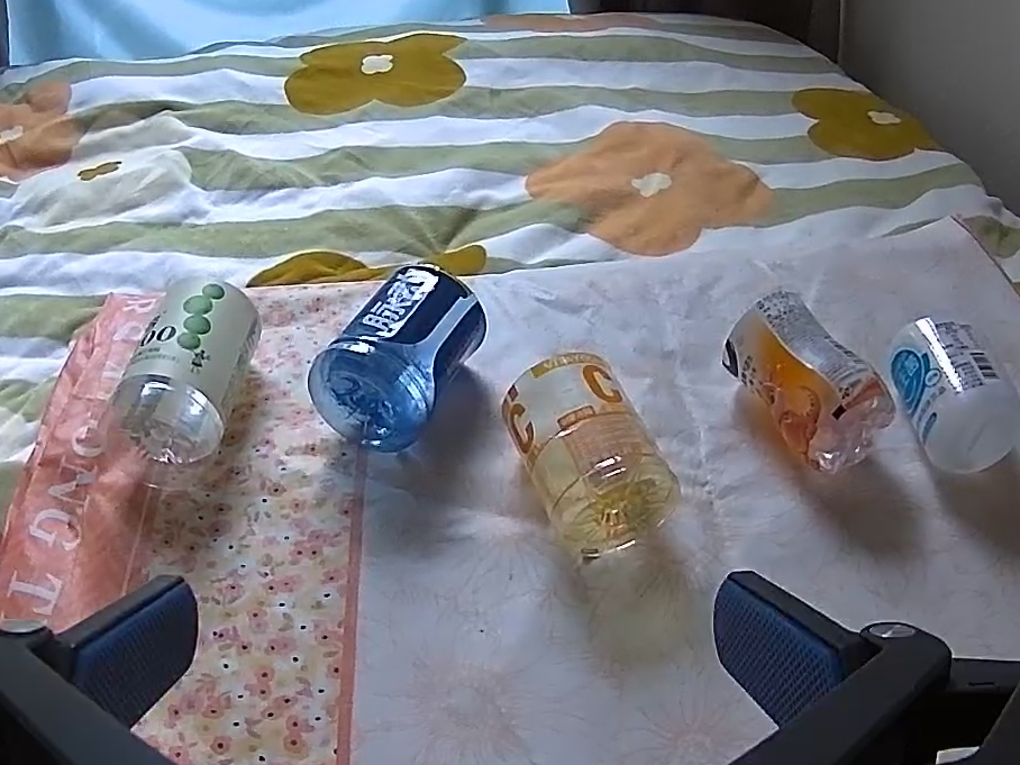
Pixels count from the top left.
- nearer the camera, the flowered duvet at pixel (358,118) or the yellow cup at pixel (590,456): the yellow cup
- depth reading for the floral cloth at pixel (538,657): 34.2cm
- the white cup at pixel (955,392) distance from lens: 36.8cm
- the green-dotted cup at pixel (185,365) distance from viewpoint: 39.9cm
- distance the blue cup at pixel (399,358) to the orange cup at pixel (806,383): 19.8cm
